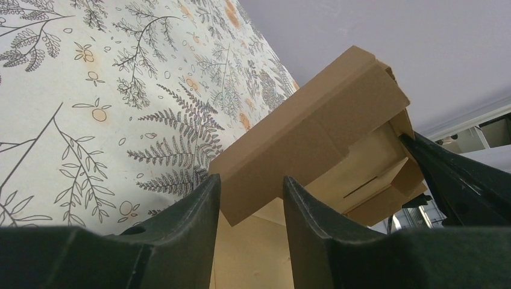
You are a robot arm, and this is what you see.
- From the tips of the fingers, how far forward along the approach axis is the box at (323, 141) in m? Answer in JSON.
- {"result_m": 0.017}
- Can you confirm the box at (323, 141) lies to the right of the end effector? Answer in JSON.
- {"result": true}
